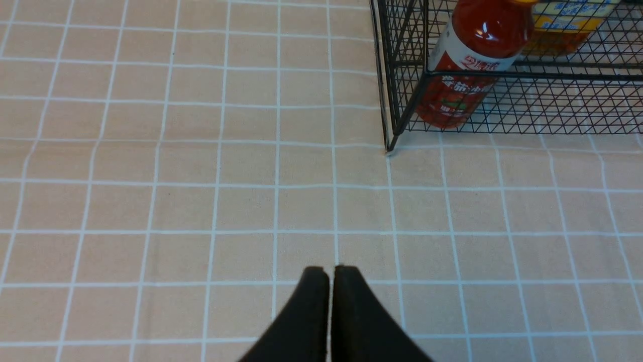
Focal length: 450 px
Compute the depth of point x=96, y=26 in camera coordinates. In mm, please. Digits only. 419
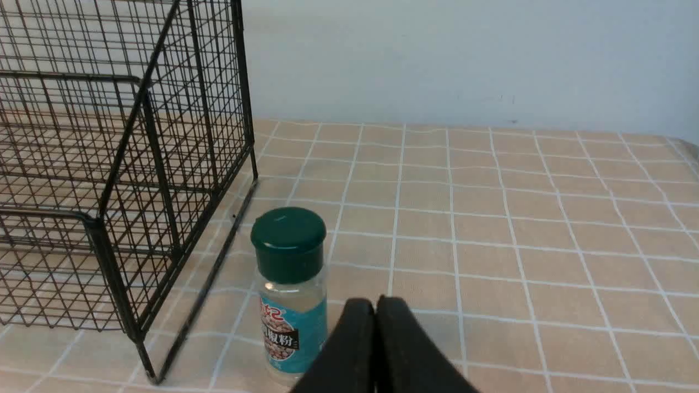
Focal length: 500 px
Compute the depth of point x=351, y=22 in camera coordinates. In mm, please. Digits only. 526
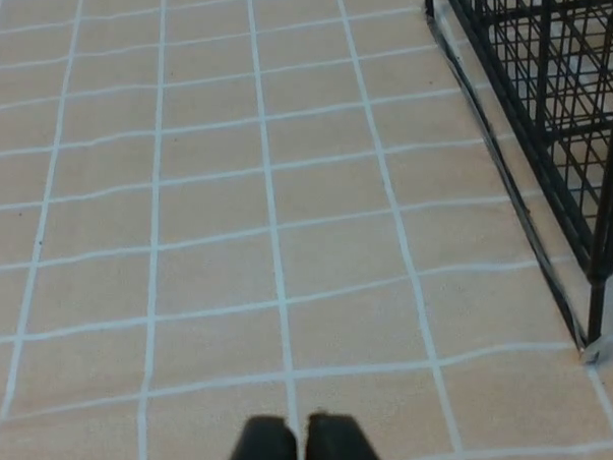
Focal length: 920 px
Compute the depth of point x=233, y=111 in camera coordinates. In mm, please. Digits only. 428
